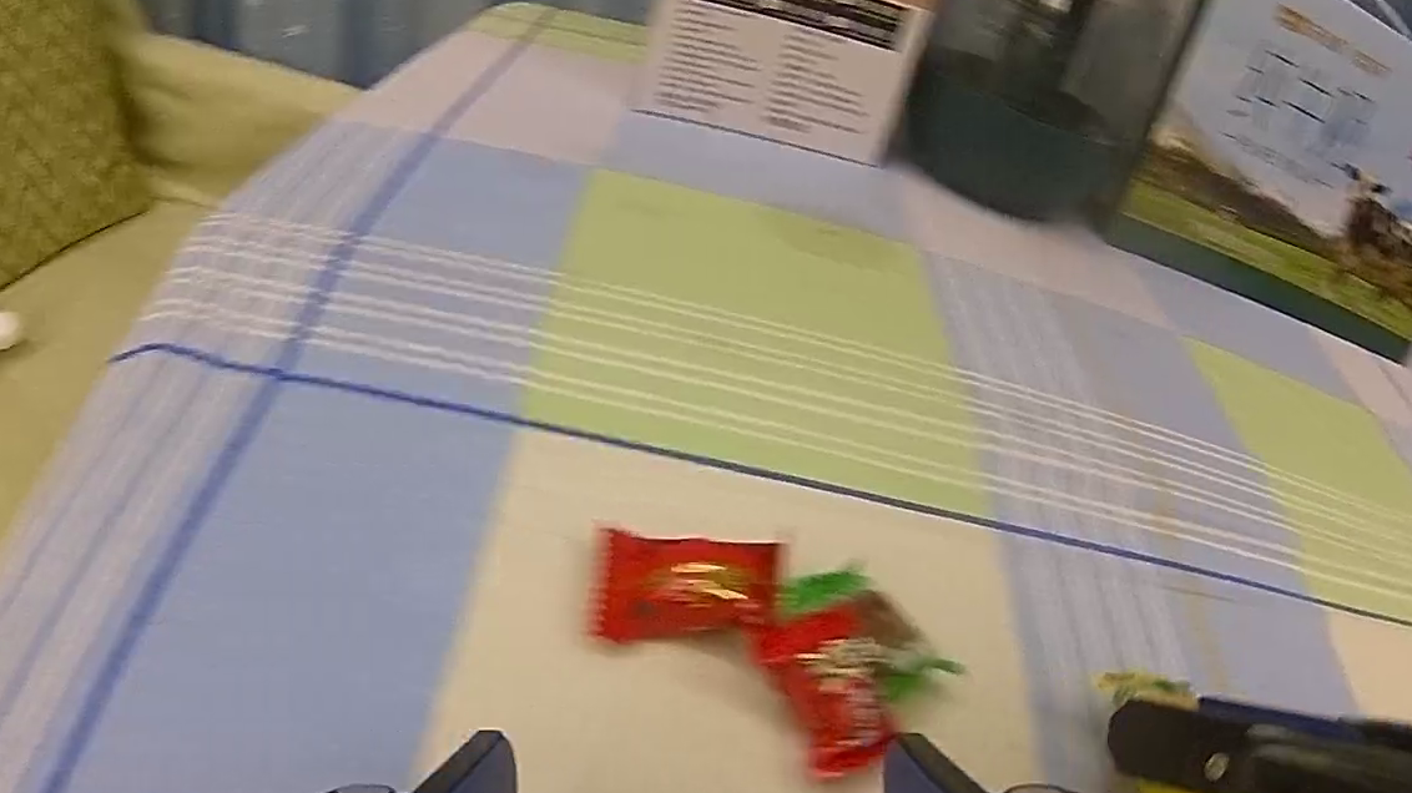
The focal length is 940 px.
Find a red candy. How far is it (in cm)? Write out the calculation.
Pixel: (655, 586)
Edges: (597, 584), (774, 599)
Apparent size = √((774 - 597)² + (599 - 584)²) = 178 px
Physical size ≈ 4.3 cm
Depth = focal length × physical size / apparent size = 940 × 4.3 / 178 = 22.7 cm
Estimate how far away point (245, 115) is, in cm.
83.7
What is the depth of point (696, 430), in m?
0.285
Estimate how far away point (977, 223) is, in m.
0.454
